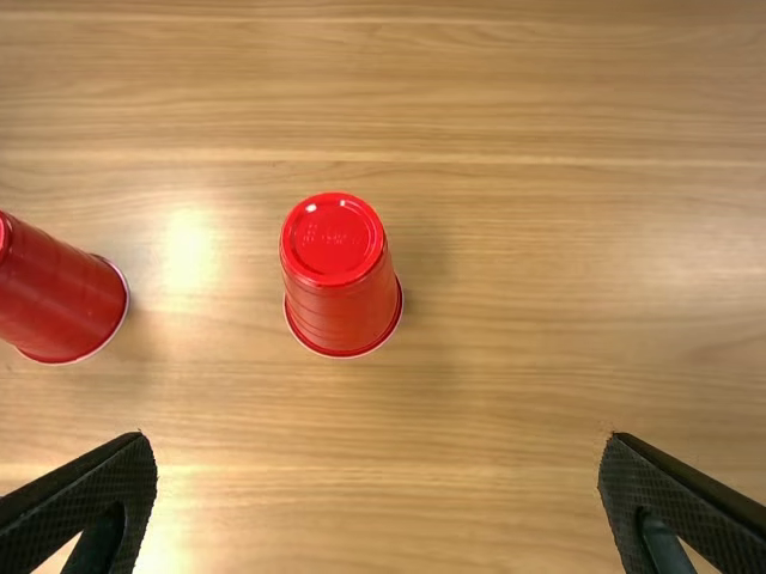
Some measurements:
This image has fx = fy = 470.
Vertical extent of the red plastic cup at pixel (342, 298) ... 114 mm
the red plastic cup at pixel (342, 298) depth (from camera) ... 280 mm
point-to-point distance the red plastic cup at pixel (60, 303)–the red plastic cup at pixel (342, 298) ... 206 mm
